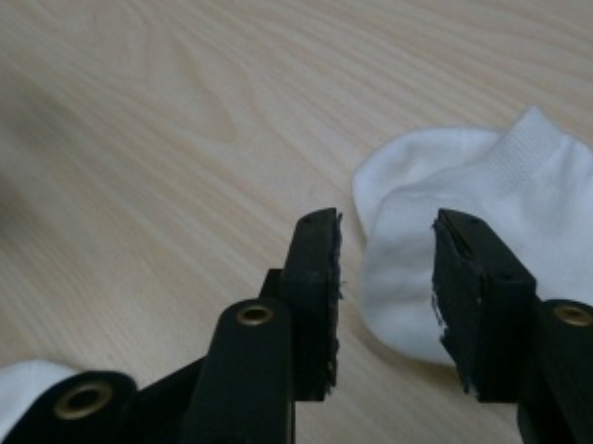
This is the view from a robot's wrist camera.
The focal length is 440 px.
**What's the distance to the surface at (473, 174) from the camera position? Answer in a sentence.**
I'd say 5.6 in.

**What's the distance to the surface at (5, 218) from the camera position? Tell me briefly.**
Depth: 7.5 in.

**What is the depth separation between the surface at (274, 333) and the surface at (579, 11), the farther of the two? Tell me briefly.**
Roughly 4.7 in.

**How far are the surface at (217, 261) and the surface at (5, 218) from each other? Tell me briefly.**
3.6 in

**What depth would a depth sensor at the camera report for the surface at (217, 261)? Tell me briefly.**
6.5 in, roughly.

